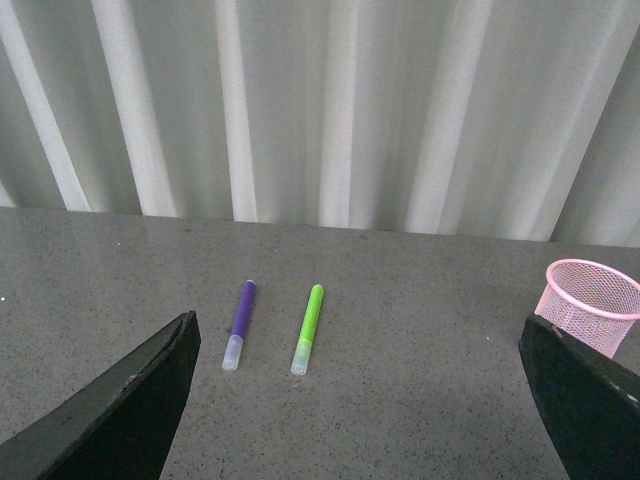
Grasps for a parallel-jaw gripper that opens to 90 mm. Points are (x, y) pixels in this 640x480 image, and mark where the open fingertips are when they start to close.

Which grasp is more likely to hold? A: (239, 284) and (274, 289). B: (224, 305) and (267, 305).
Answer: B

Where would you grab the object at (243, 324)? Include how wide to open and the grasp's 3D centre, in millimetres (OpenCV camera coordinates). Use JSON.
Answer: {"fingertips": [[226, 318], [258, 320]], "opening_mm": 37, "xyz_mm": [-91, 86, 469]}

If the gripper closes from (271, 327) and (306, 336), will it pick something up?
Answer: No

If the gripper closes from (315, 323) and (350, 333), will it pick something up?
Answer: No

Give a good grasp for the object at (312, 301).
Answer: [[294, 323], [325, 327]]

